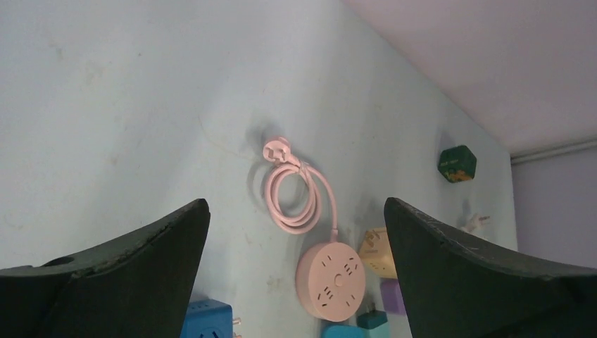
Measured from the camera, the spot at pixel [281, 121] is 44.2 cm away.
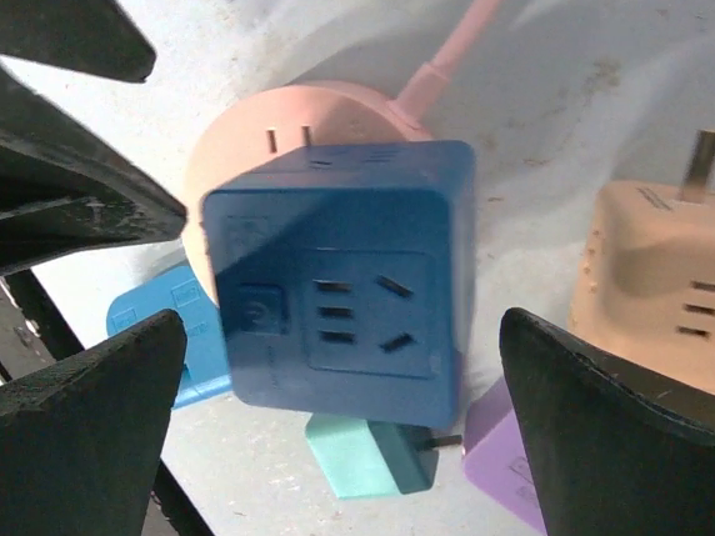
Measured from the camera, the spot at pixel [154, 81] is 21.4 cm away.
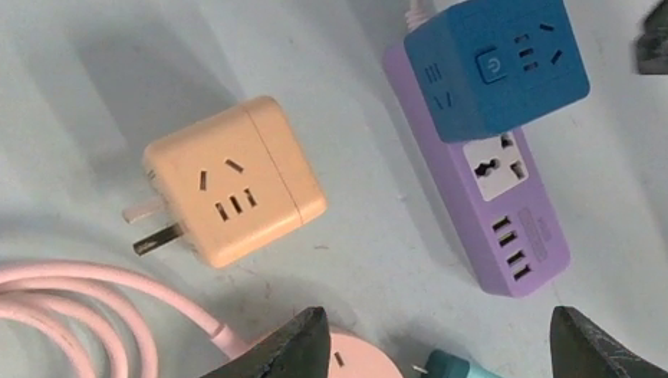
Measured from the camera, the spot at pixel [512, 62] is 27.1 cm away.
